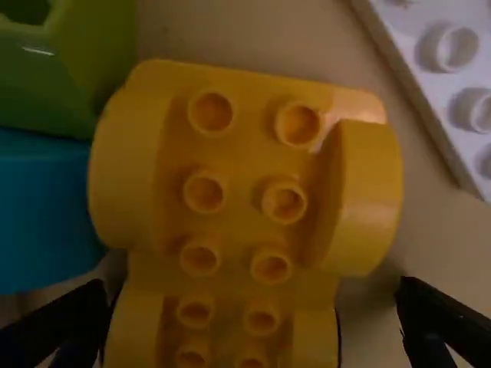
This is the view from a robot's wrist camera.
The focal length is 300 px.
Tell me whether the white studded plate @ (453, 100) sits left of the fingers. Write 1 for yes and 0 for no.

0

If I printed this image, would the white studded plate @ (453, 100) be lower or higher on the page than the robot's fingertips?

higher

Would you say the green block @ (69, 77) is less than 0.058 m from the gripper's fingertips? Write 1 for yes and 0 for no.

0

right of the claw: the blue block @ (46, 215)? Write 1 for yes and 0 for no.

0

